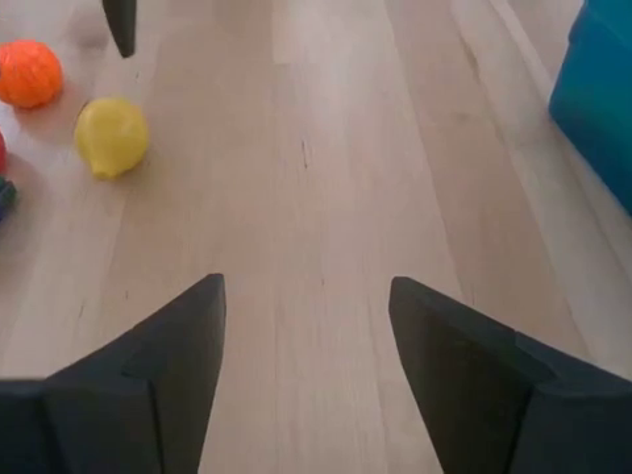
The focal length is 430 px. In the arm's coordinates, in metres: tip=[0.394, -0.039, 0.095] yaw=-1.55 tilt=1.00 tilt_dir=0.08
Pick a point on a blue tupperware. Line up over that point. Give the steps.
Blue tupperware: at (619, 104)
Going straight down, the gripper lands at: (312, 413)
Error right in the image ~ 0.166 m
Error up in the image ~ 0.133 m
Image right, in the arm's axes = (cos(yaw), sin(yaw)) = (cos(-1.55), sin(-1.55)) = (0.021, -1.000)
Image up, in the arm's axes = (-sin(yaw), cos(yaw)) = (1.000, 0.021)
Move = error right * image right + error up * image up = 0.166 * (0.021, -1.000) + 0.133 * (1.000, 0.021) = (0.136, -0.163) m
Goal = tip + move = (0.394, -0.039) + (0.136, -0.163) = (0.530, -0.202) m
Length of the move = sqrt(0.136**2 + (-0.163)**2) = 0.212 m
Lined up before moving (within 0.02 m)? 0.212 >= 0.02, so no
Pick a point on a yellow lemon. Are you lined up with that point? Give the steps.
Yellow lemon: at (111, 129)
Going straight down, the gripper lands at: (312, 413)
Error right in the image ~ -0.110 m
Error up in the image ~ 0.151 m
Image right, in the arm's axes = (cos(yaw), sin(yaw)) = (cos(-1.55), sin(-1.55)) = (0.021, -1.000)
Image up, in the arm's axes = (-sin(yaw), cos(yaw)) = (1.000, 0.021)
Move = error right * image right + error up * image up = -0.110 * (0.021, -1.000) + 0.151 * (1.000, 0.021) = (0.149, 0.113) m
Goal = tip + move = (0.394, -0.039) + (0.149, 0.113) = (0.543, 0.074) m
Length of the move = sqrt(0.149**2 + 0.113**2) = 0.187 m
Lined up (within 0.02 m)? 0.187 >= 0.02, so no
